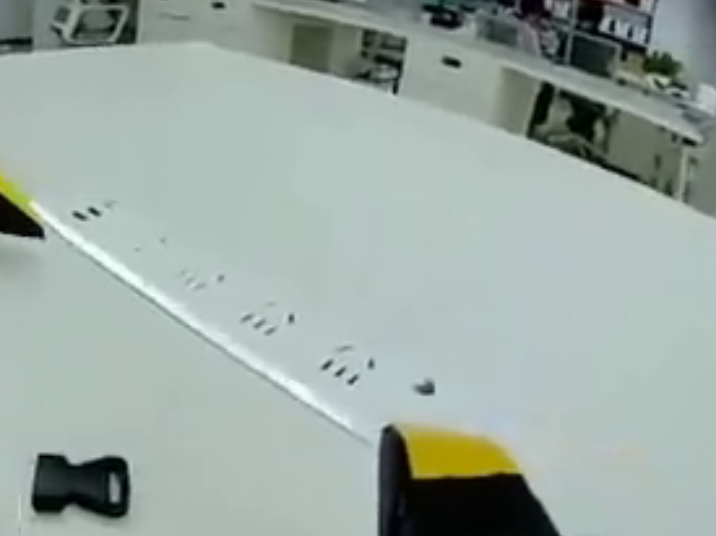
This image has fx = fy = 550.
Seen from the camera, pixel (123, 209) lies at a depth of 29.3 centimetres.
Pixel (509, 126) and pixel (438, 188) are 186.9 centimetres apart.
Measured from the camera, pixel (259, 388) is 20.2 centimetres away.
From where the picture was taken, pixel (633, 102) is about 191.7 centimetres away.
